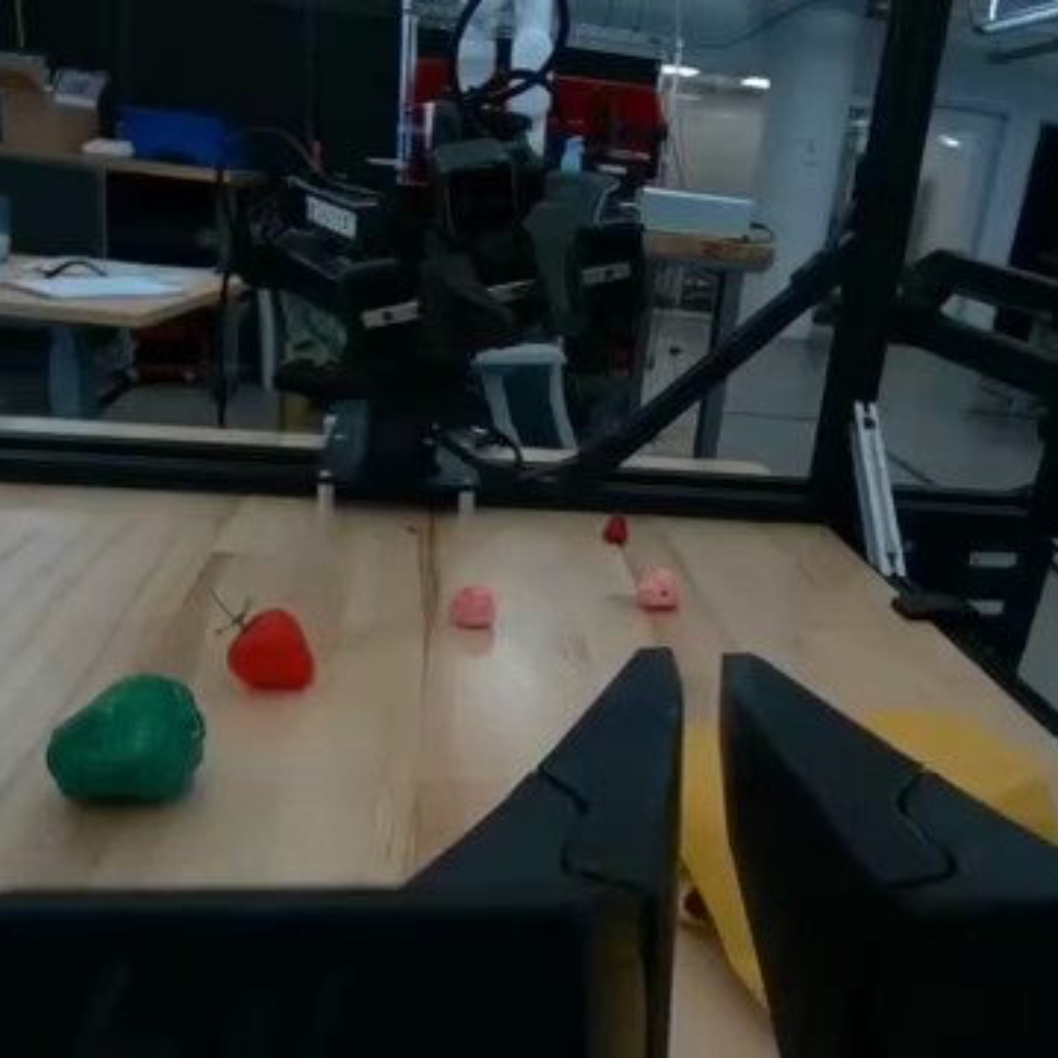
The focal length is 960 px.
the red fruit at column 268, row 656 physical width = 4 centimetres
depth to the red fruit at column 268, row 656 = 46 centimetres
